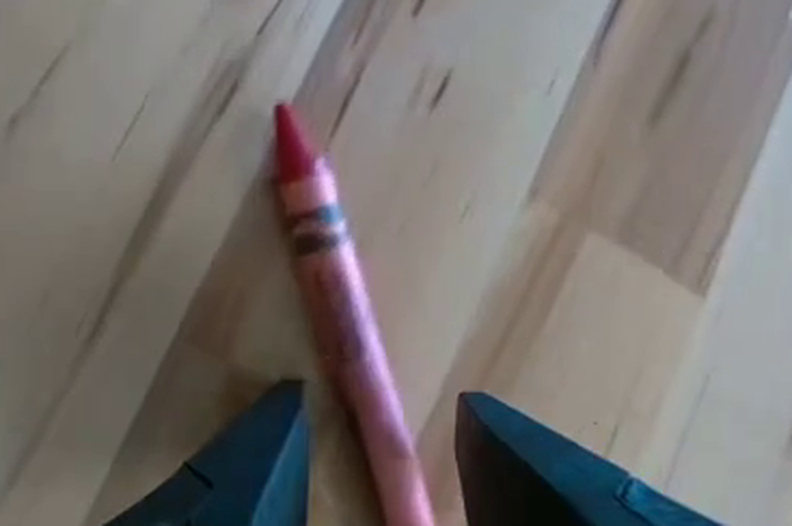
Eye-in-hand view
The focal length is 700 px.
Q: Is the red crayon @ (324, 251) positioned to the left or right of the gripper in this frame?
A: left
